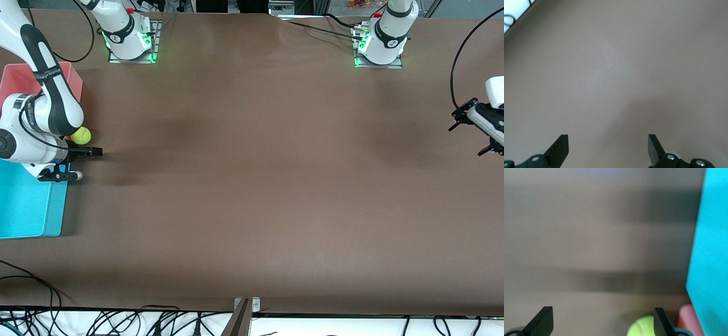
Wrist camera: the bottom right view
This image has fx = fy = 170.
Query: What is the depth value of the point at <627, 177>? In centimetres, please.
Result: Approx. 15.8 cm.
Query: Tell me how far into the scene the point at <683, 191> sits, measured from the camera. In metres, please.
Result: Approx. 0.162 m.
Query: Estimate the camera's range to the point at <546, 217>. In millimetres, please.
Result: Approx. 175 mm.
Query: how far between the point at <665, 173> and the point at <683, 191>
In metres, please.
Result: Approx. 0.025 m.
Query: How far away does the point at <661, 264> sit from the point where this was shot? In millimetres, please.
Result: Approx. 197 mm.
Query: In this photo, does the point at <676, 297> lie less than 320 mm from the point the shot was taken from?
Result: Yep.
